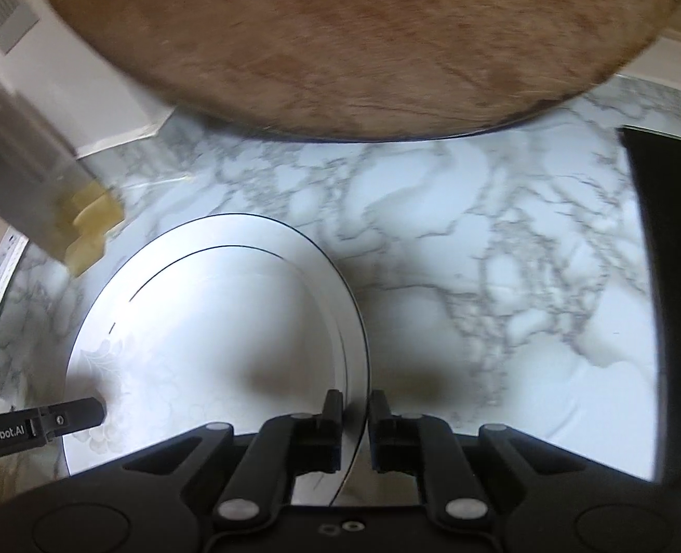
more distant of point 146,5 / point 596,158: Point 596,158
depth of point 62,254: 315 millimeters
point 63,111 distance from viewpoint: 270 millimeters
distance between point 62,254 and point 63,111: 141 millimeters
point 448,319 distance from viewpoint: 192 millimeters
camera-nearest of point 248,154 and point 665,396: Point 665,396
